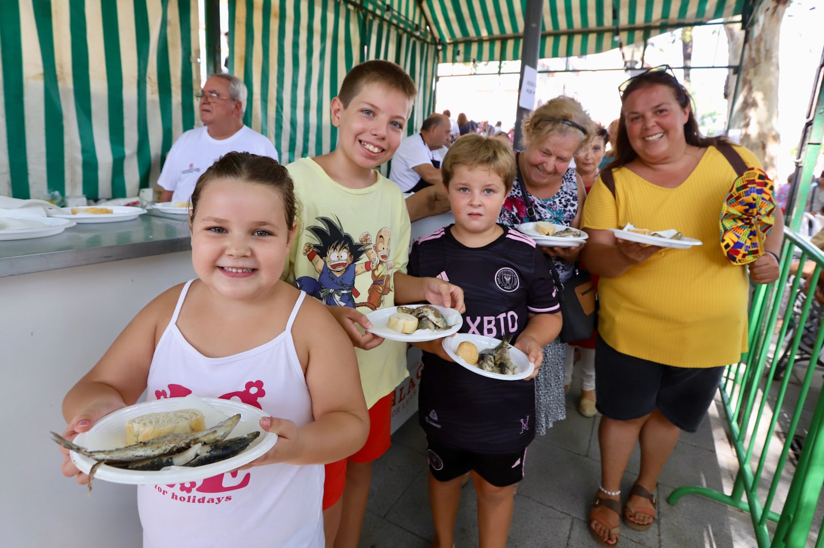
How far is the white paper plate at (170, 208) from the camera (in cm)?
241.4
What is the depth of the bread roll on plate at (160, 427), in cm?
96.9
